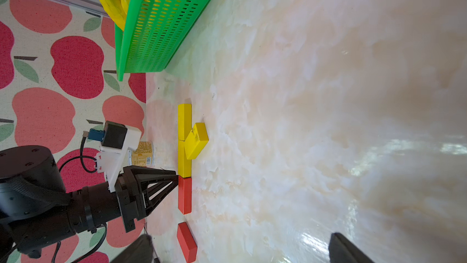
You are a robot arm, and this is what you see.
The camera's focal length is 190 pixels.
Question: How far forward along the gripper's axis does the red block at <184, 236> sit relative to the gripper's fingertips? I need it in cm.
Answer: Looks like 16.2 cm.

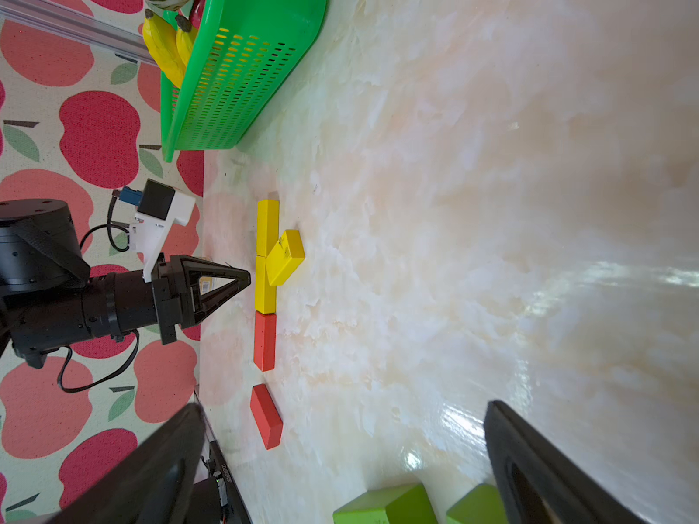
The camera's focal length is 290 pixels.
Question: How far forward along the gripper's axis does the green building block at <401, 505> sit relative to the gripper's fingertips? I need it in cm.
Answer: Looks like 2.2 cm.

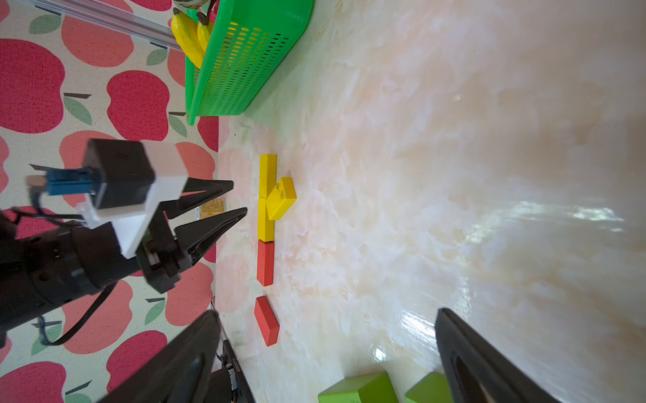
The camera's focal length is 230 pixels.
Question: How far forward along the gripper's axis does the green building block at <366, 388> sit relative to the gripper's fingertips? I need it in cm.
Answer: Looks like 2.2 cm.

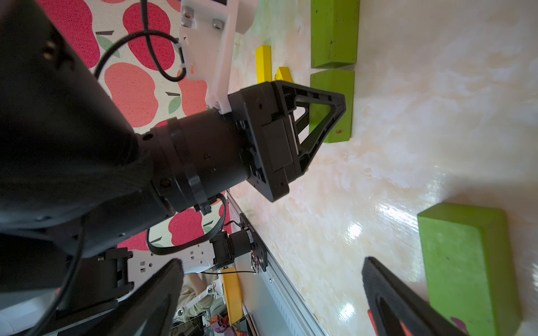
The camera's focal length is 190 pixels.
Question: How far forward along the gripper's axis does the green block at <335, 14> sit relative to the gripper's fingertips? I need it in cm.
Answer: Looks like 12.4 cm.

